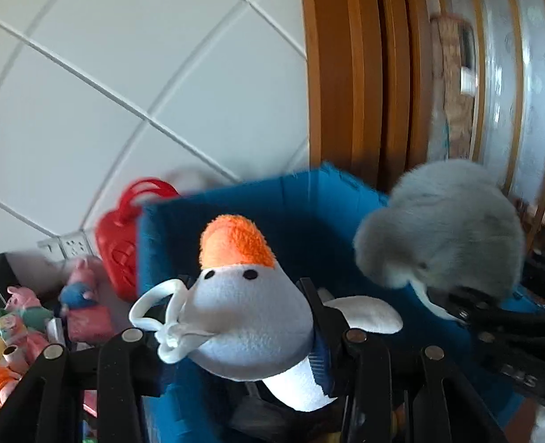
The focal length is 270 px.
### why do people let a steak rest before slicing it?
resting helps the meat hold on to its juices so less runs out when you cut it.

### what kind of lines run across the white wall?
pale diagonal lines cross over each other, making big diamond shapes.

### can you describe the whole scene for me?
a black gripper is holding a white plush toy over an open blue container, with a fluffy grey thing off to the right. there's a red bag-like item and a pile of small colourful toys on the left. behind it all are a white wall and some brown wooden panels.

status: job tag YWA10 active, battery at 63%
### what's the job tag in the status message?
it's YWA10

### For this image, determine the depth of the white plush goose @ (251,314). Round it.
The z-distance from the camera to the white plush goose @ (251,314) is 8 cm.

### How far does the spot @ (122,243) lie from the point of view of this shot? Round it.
The camera is separated from the spot @ (122,243) by 53 cm.

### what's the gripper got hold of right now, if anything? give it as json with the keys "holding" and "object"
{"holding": true, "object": "white plush toy with an orange beak"}

